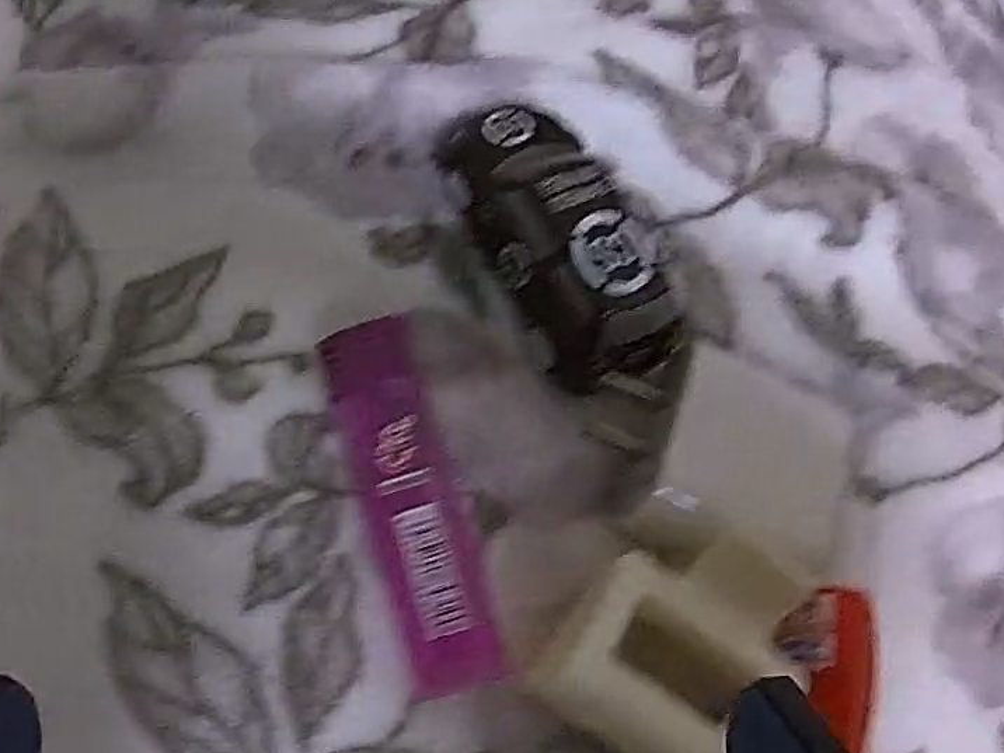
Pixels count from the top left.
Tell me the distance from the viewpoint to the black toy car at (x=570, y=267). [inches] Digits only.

6.9

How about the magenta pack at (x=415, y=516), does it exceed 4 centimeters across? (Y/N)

N

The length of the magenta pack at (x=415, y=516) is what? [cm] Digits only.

8.0

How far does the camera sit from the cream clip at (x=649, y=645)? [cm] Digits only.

16.2

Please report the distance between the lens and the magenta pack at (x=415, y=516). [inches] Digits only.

6.9

